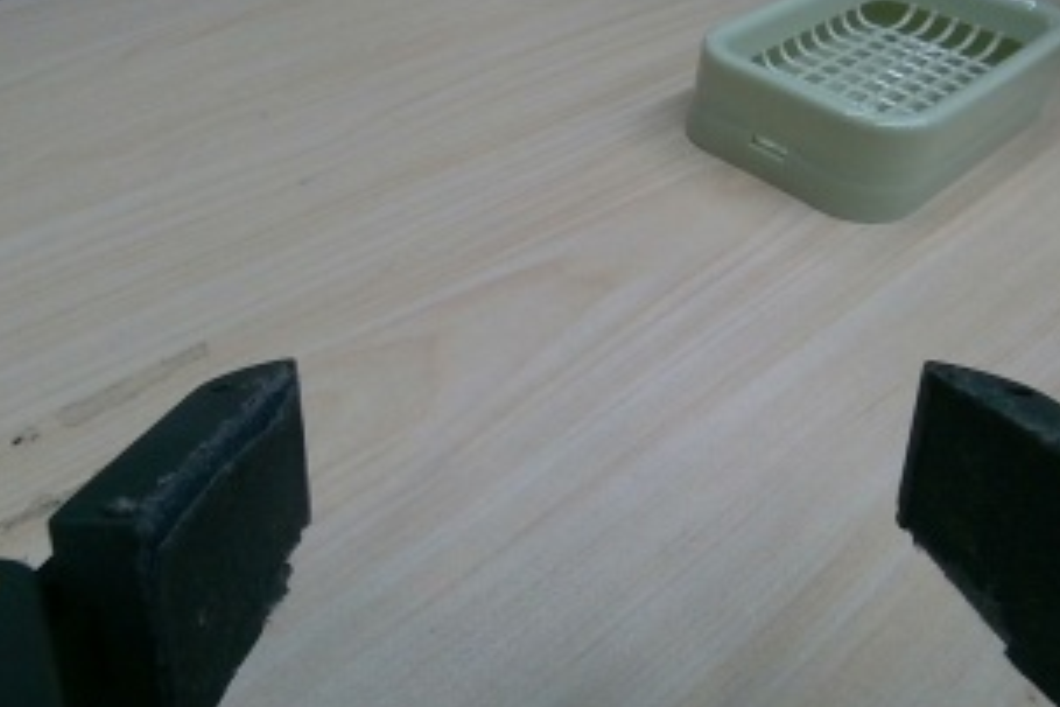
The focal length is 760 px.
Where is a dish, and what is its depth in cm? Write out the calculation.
Position in the image: (883, 82)
Endpoints: (703, 43), (1013, 130)
Size in the image = sqrt((1013 - 703)^2 + (130 - 43)^2) = 322 px
Physical size ≈ 11.3 cm
Distance = focal length * physical size / size in the image = 760 * 11.3 / 322 = 26.7 cm
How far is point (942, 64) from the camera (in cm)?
27.9
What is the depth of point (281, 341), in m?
0.213
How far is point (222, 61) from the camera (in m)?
0.325
